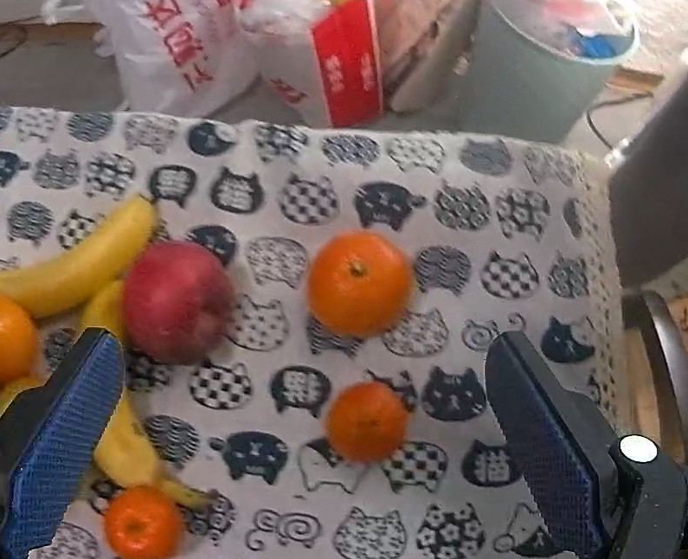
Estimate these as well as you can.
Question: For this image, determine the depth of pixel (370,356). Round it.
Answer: 35cm

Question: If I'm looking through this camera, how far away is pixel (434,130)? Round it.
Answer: 88cm

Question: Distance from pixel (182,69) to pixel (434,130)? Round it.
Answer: 43cm

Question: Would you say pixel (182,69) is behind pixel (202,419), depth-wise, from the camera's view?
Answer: Yep

